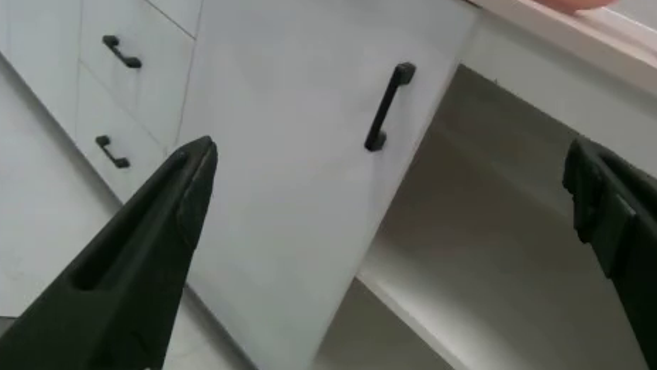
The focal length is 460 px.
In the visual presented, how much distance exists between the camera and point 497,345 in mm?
558

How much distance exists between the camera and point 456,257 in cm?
67.5

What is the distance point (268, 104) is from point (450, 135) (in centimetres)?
46.4

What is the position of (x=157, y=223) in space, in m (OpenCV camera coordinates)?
(-0.034, 0.008, 0.095)

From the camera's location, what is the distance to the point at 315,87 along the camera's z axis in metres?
0.550

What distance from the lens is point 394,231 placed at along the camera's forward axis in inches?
26.77

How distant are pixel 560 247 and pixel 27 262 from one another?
3.267 feet

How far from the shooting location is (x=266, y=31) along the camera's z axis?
0.582 m

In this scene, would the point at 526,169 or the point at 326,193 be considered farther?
the point at 526,169

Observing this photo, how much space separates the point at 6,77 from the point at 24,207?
1.759 feet

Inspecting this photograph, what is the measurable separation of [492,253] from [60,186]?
0.964m

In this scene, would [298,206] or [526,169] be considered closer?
[298,206]

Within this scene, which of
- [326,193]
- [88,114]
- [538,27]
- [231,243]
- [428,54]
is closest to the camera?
[538,27]

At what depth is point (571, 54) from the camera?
348mm

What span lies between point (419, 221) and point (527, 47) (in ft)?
1.265

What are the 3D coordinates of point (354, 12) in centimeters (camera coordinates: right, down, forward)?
(2.7, -18.4, 48.3)

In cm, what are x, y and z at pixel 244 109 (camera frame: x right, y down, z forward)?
(-11.8, -10.5, 65.1)

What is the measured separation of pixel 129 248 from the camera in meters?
0.090

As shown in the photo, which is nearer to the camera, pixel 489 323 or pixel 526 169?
pixel 489 323

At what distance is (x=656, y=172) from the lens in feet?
1.100

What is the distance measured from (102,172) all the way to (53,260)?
199 millimetres

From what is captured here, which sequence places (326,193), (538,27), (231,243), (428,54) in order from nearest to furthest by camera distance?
(538,27)
(428,54)
(326,193)
(231,243)

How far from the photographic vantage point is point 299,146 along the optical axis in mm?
593
